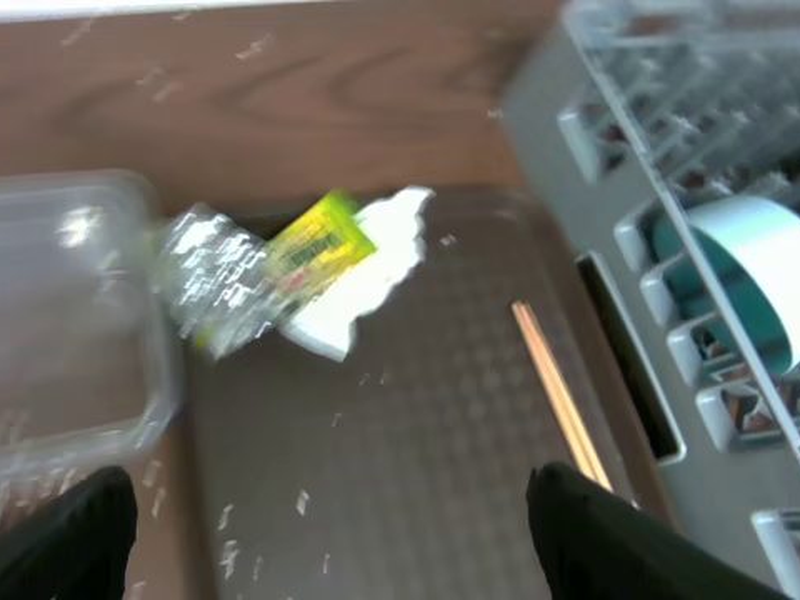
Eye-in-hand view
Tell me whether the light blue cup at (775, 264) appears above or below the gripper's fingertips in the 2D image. In the 2D image, the light blue cup at (775, 264) is above the gripper's fingertips.
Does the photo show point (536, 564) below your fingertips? Yes.
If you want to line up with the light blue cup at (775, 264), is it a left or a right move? Should be right.
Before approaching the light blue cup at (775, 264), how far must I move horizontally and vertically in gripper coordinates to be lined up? You'd move 9.6 inches right and 1.5 inches down.
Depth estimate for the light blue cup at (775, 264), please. About 11.6 inches.
